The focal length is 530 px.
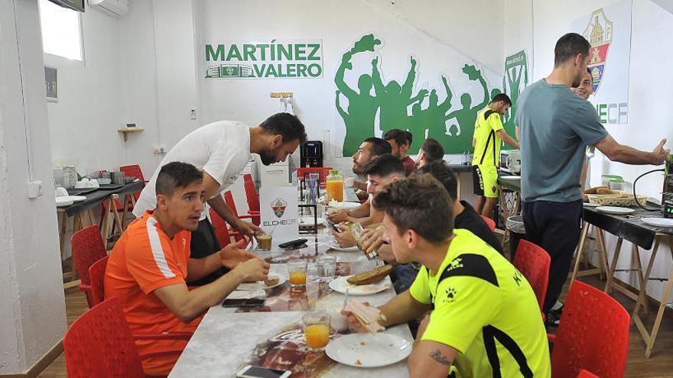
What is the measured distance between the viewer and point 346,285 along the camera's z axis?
222cm

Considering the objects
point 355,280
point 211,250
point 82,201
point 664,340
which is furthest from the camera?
point 82,201

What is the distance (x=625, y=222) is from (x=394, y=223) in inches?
104

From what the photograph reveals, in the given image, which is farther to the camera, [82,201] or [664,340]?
[82,201]

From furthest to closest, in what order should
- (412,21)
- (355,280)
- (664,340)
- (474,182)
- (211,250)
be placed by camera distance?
(412,21) > (474,182) > (664,340) > (211,250) > (355,280)

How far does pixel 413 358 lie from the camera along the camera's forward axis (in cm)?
143

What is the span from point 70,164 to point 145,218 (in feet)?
15.2

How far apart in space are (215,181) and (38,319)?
1.64 m

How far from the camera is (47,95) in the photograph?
572cm

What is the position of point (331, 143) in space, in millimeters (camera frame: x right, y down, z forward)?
(-80, -729, 8484)

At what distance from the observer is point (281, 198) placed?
9.82ft

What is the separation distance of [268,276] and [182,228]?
43 centimetres

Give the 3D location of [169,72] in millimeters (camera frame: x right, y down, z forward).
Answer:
(-2535, -1764, 7973)

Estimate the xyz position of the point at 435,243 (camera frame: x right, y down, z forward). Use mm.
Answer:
(296, 165, 1571)

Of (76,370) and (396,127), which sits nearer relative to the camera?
(76,370)

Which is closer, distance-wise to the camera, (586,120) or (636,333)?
(586,120)

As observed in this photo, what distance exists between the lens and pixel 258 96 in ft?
27.5

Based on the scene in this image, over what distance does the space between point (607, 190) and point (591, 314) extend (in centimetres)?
287

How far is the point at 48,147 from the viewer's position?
3.56 meters

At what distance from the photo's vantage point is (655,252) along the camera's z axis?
12.7ft

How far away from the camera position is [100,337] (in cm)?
167

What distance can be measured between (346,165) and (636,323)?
17.5ft

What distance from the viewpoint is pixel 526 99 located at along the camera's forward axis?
3338mm
